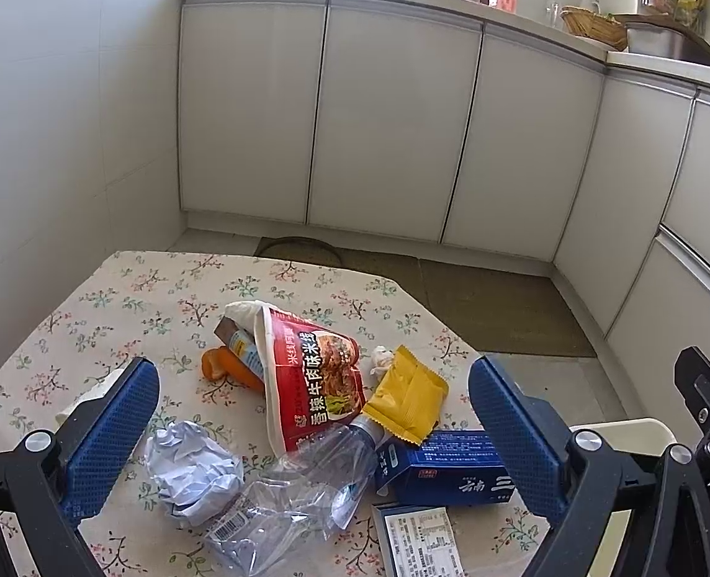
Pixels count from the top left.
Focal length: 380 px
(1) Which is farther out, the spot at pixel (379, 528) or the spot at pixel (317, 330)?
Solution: spot at pixel (317, 330)
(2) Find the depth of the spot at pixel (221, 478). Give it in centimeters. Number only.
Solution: 25.1
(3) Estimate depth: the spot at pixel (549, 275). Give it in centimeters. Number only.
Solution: 119.1
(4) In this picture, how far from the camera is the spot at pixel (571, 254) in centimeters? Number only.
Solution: 103.7
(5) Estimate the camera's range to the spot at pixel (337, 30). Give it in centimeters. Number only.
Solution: 79.3
